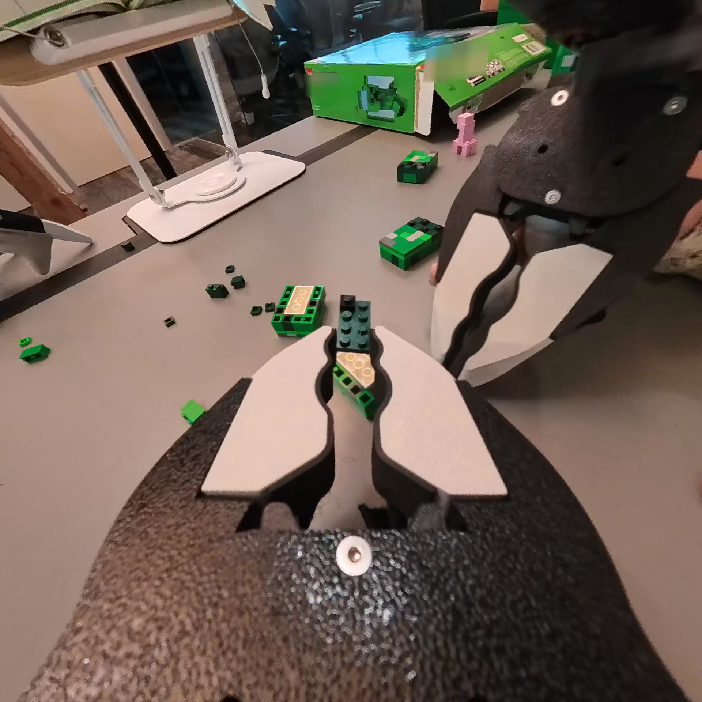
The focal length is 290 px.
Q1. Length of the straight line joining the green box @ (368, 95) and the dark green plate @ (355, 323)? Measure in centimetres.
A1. 48.5 cm

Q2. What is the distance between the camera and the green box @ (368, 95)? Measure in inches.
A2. Depth: 17.7 in.

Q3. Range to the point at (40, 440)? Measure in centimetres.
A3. The point at (40, 440) sits about 20.1 cm away.

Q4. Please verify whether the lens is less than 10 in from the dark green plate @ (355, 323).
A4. Yes.

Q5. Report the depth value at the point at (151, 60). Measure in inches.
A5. 106.3 in or so.

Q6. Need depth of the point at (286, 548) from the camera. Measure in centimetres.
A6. Approximately 5.0 cm.

